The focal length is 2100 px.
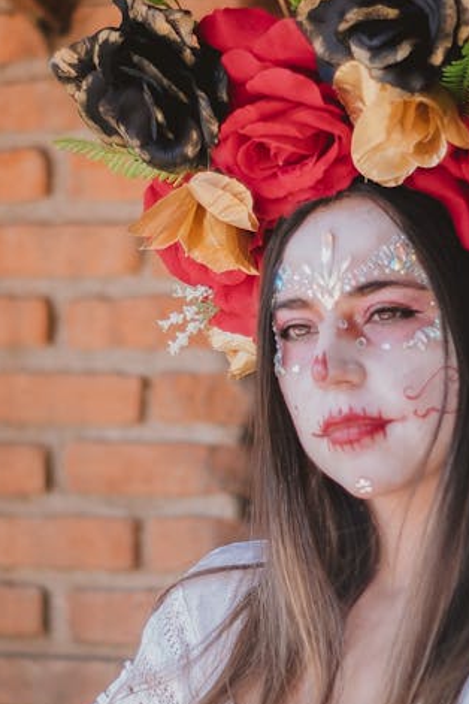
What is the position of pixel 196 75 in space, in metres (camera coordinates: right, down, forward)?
(-0.04, -0.26, 1.96)

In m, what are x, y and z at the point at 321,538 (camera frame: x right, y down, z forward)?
(0.09, 0.19, 2.10)

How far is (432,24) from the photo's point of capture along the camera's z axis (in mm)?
1810

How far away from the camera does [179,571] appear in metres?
2.85

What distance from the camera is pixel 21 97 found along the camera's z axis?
2980mm

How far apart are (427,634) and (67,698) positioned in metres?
1.18

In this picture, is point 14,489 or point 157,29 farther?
point 14,489

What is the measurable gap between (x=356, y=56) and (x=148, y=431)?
1.14 metres

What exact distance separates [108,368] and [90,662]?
0.41 meters

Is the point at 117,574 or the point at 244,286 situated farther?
the point at 117,574

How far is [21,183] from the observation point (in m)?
2.98

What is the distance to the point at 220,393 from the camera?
2819mm

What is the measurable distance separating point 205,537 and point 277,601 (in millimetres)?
778

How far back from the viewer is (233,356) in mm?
2180

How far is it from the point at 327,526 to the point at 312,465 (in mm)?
64

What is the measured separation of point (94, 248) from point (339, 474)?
106 centimetres

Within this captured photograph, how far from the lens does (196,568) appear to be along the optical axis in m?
2.21

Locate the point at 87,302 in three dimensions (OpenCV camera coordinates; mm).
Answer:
(-204, -68, 2919)

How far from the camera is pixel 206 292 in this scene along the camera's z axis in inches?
86.8

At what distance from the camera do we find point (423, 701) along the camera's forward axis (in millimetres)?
1822
